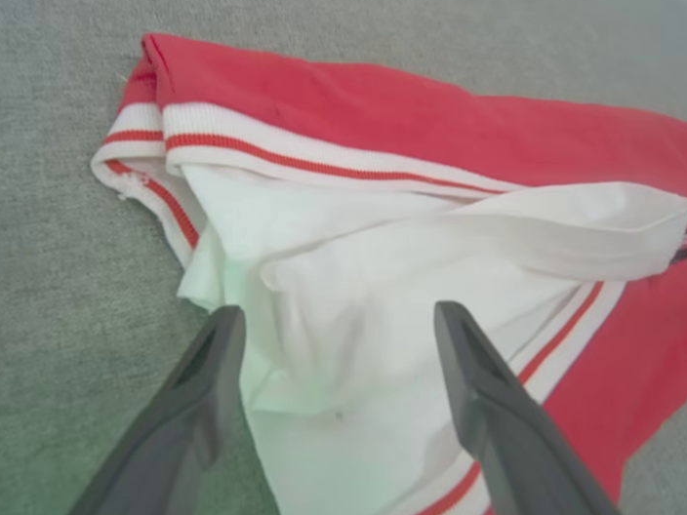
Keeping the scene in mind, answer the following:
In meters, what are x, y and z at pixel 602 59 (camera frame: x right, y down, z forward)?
(0.164, -0.125, 0.299)

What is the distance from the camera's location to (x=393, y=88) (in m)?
0.17

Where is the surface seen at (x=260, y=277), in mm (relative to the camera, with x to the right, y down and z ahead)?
(-21, 5, 121)

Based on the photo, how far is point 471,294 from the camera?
0.14 m

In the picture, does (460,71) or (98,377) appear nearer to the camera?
(98,377)

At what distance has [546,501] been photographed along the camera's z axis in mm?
62

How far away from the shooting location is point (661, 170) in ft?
0.79

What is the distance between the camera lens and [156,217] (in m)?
0.13

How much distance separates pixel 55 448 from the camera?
4.03 inches

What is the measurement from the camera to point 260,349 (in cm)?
12.0

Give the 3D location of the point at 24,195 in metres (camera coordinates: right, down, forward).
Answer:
(-0.080, -0.016, 0.120)

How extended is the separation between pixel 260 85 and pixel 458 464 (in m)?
0.12

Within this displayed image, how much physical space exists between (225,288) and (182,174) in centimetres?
3.2

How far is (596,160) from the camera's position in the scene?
0.22 meters

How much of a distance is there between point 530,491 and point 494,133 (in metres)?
0.15

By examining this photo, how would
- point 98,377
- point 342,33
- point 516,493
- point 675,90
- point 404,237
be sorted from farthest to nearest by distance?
point 675,90
point 342,33
point 404,237
point 98,377
point 516,493

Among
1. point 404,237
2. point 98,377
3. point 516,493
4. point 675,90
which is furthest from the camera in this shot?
point 675,90

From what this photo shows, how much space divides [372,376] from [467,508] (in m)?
0.04

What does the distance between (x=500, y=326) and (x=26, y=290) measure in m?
0.13

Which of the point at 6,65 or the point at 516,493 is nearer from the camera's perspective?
the point at 516,493

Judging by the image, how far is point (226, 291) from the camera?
120 mm

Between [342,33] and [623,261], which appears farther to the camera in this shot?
[342,33]

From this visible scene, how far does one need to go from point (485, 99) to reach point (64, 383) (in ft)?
0.60
